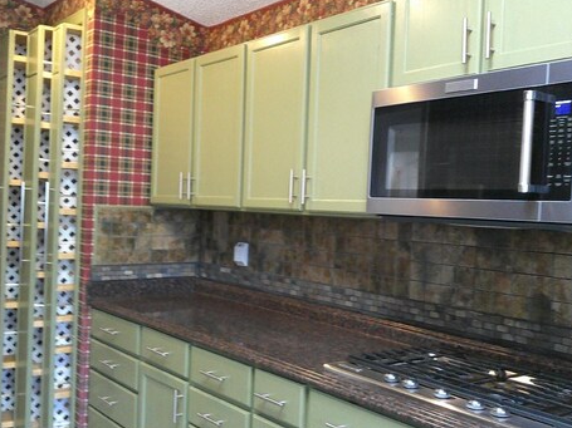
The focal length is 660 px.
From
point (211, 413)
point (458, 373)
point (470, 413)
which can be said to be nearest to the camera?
point (470, 413)

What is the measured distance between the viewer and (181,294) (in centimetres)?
357

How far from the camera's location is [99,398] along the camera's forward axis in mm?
3172

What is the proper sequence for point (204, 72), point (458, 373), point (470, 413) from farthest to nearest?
point (204, 72) > point (458, 373) > point (470, 413)

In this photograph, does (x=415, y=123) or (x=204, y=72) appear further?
(x=204, y=72)

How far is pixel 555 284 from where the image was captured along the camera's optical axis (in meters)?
2.00

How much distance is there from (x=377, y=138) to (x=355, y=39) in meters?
0.41

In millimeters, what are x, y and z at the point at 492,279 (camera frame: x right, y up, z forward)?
(699, -221, 2194)

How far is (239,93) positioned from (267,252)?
0.81m

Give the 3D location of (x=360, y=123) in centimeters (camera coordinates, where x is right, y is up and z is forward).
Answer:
(26, 31, 227)

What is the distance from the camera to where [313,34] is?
2.49 m

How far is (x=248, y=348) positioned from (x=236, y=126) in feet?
3.46

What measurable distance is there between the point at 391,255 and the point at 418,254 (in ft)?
0.45

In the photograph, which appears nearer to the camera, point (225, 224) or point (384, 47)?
point (384, 47)

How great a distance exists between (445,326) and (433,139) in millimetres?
768

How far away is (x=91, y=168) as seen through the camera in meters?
3.29

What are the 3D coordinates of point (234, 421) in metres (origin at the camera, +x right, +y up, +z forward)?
(-0.18, -0.72, 2.27)

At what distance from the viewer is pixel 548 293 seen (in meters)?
2.02

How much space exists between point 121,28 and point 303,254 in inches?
58.2

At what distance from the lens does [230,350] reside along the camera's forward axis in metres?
2.28

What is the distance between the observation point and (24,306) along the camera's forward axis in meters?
3.42

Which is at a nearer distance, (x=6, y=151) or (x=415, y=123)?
(x=415, y=123)

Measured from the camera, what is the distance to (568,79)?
157 cm
